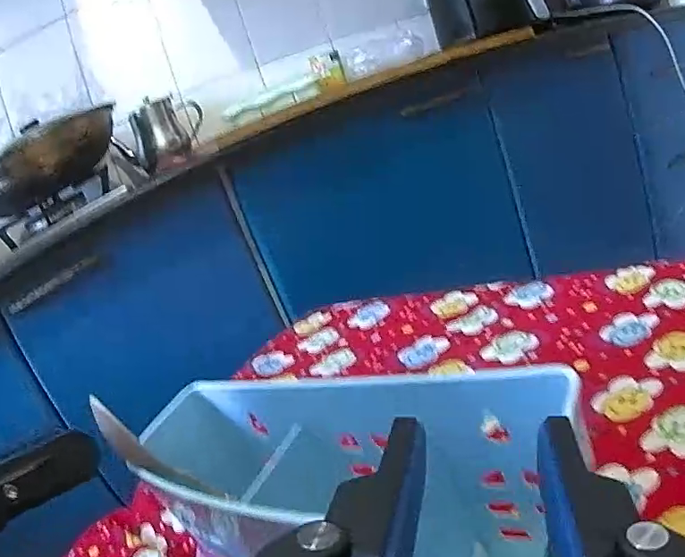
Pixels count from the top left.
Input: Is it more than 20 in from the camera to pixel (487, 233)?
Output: Yes.
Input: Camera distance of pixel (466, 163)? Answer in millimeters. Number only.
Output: 905
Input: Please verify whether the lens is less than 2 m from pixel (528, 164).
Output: Yes.
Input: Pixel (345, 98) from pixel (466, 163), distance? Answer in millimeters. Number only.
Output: 252
